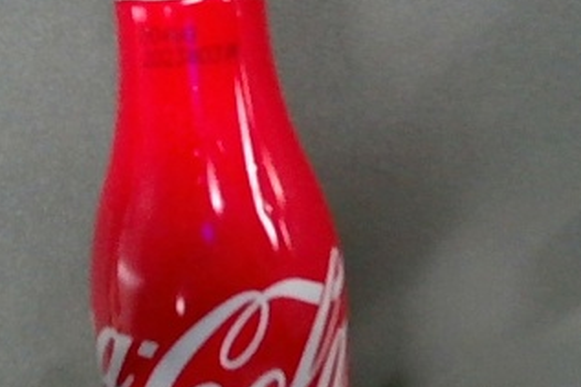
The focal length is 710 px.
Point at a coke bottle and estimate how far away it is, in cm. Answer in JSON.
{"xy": [222, 274], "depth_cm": 11.7}
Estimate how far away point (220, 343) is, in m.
0.118
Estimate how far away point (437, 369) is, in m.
0.182
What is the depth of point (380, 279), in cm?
17.4
